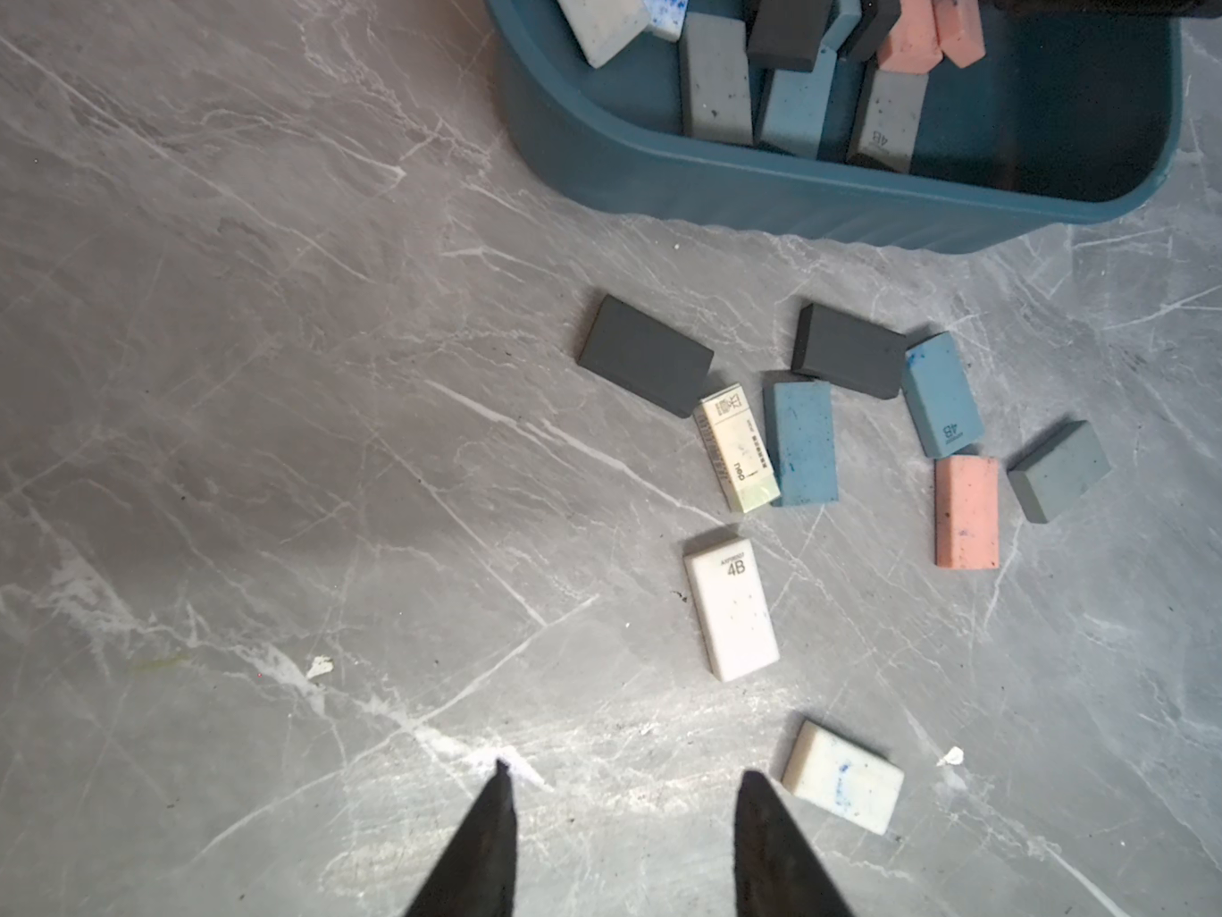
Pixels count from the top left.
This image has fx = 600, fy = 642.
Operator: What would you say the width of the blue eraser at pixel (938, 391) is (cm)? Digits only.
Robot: 2.8
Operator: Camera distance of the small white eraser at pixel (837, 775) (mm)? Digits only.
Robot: 226
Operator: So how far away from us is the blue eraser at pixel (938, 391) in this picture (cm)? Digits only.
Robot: 24.7
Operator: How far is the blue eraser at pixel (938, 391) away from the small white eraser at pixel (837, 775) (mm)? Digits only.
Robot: 148
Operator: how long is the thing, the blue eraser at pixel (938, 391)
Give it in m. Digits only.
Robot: 0.044
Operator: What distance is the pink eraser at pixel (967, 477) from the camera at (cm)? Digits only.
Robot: 24.9
